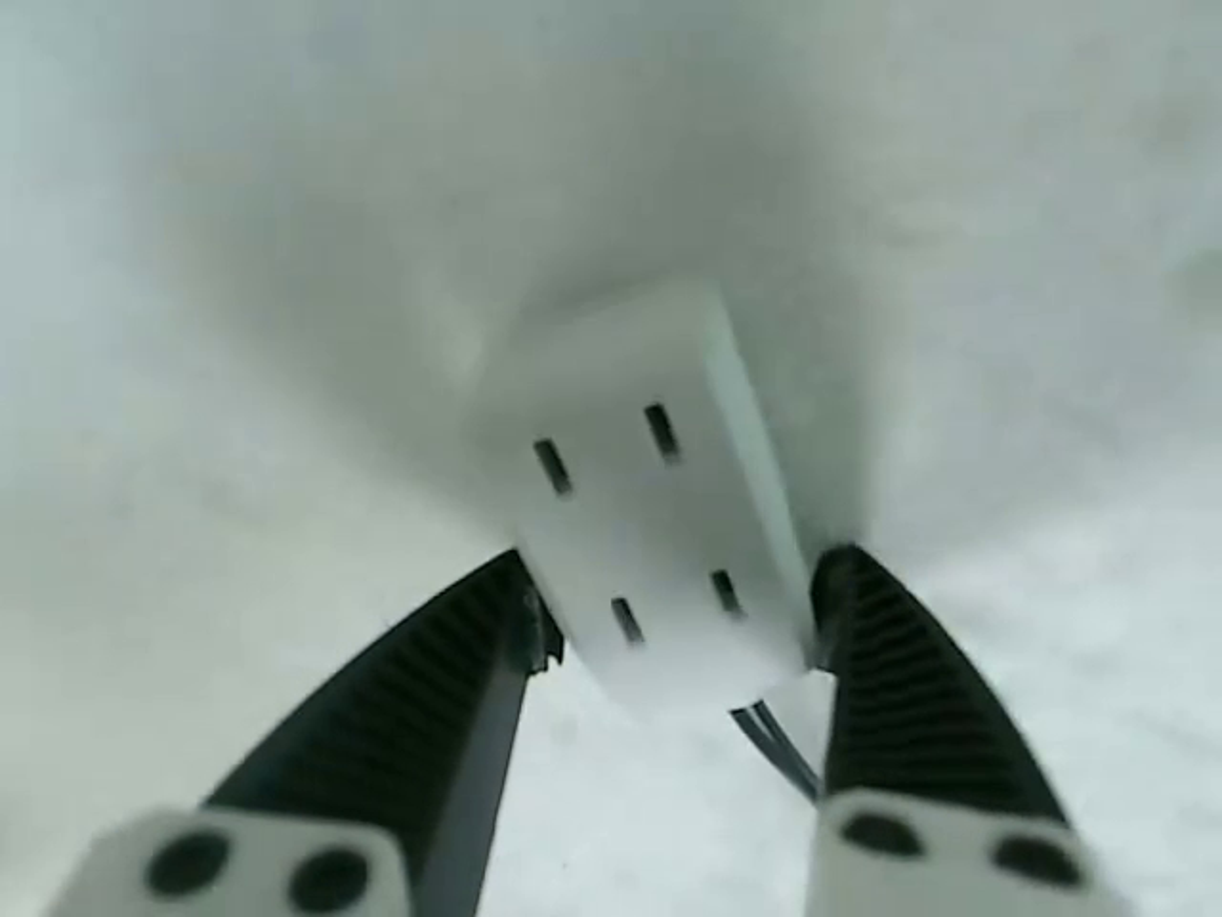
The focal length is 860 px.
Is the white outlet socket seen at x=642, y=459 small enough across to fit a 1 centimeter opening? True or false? false
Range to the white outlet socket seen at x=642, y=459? approx. 100 millimeters
